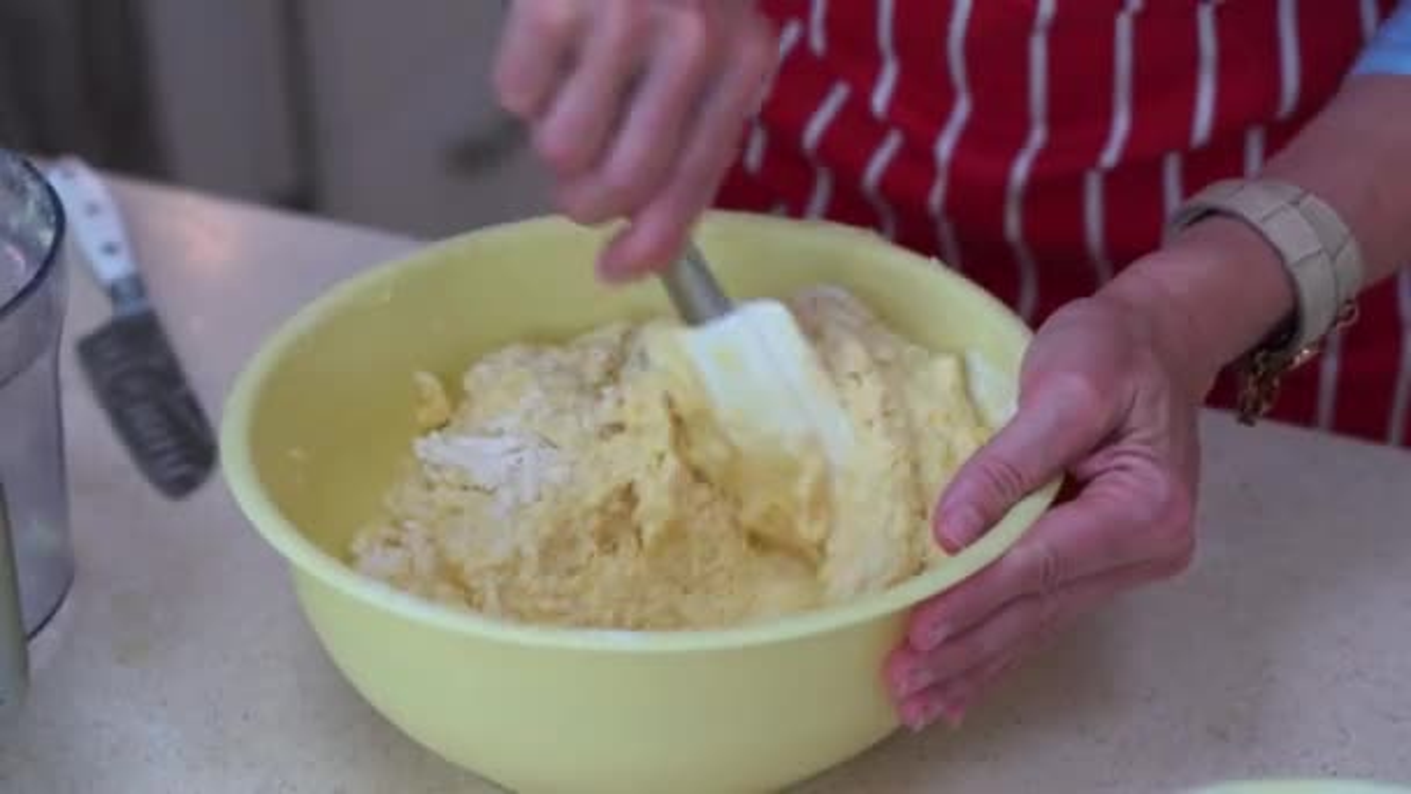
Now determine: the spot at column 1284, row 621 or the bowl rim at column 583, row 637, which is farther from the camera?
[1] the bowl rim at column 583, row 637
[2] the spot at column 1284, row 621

2

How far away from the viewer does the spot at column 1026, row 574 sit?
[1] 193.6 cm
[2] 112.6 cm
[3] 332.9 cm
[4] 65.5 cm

2

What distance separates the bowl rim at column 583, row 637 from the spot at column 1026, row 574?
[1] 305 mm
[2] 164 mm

2

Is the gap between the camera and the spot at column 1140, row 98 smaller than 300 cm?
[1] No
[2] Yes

2

